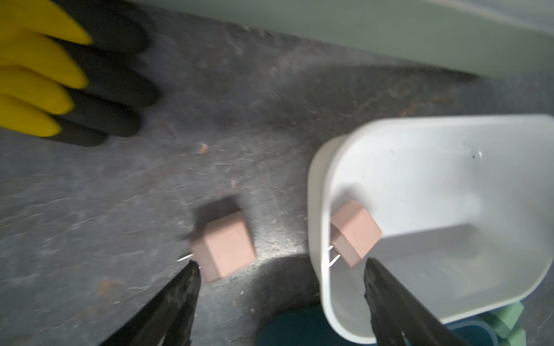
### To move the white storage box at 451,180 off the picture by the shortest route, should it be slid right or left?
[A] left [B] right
B

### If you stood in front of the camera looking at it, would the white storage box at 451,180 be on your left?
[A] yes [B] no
A

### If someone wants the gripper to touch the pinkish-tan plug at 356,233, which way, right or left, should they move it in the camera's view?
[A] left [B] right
B

